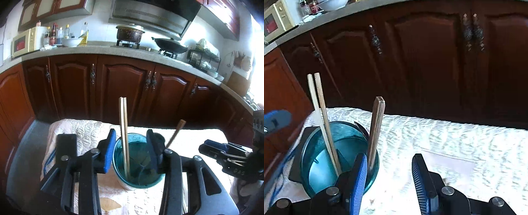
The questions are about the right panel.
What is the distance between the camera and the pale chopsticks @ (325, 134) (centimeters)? 23.4 centimeters.
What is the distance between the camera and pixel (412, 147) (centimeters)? 30.7 centimeters.
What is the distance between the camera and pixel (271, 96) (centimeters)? 93.4 centimeters.
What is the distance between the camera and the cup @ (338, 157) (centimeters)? 24.8 centimeters.
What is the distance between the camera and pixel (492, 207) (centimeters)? 6.3 centimeters.
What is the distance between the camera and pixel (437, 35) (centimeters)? 61.6 centimeters.
